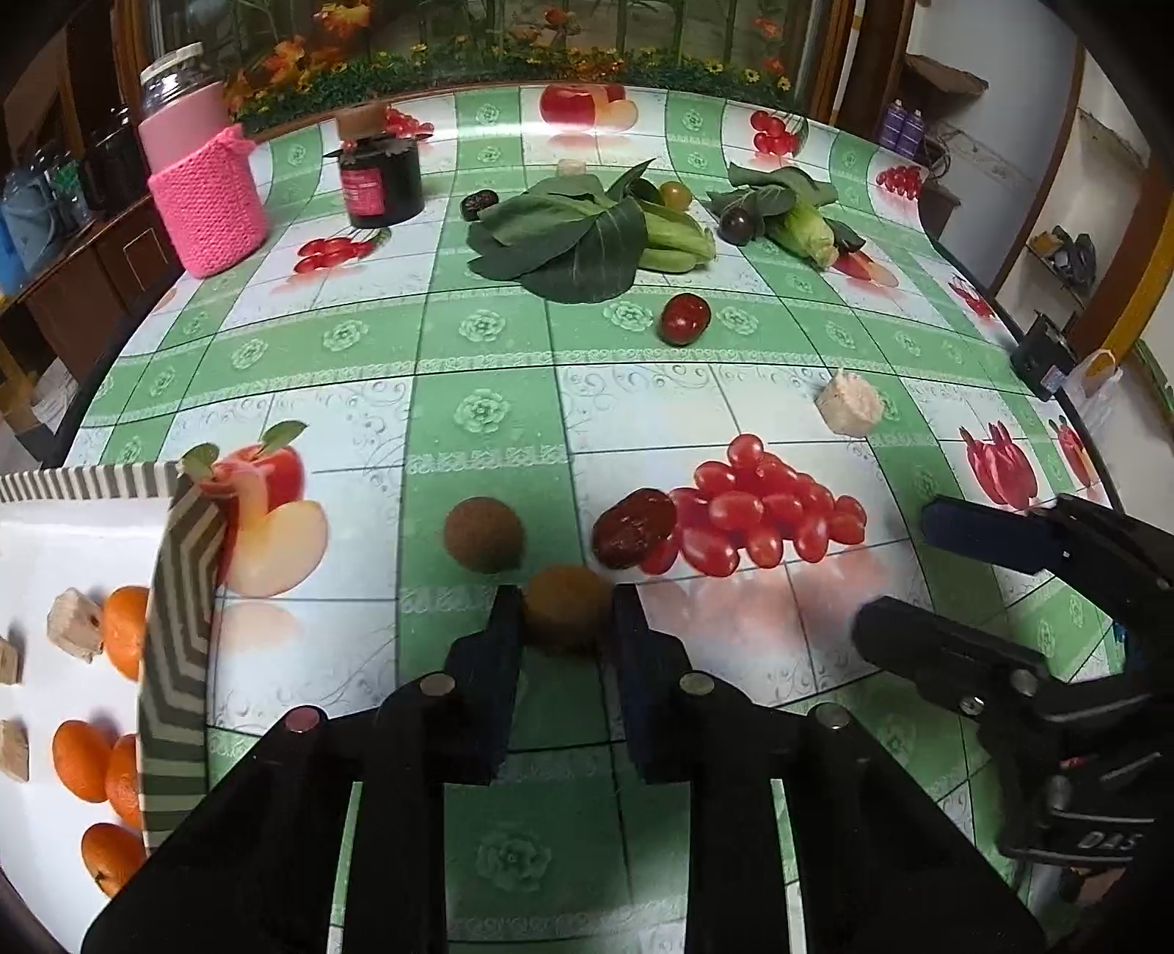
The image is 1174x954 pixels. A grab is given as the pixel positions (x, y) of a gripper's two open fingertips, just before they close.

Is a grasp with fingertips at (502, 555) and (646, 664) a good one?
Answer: No

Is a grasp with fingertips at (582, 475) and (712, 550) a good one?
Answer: Yes

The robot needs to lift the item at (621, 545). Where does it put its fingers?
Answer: [[584, 494], [679, 578]]

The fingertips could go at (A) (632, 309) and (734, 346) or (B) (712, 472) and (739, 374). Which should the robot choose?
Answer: A

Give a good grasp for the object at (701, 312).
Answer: [[636, 317], [728, 346]]

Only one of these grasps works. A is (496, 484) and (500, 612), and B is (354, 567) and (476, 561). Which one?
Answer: A

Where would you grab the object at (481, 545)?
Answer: [[413, 563], [556, 527]]

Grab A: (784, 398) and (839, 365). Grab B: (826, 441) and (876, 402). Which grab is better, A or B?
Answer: B

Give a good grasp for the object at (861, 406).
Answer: [[803, 377], [886, 450]]

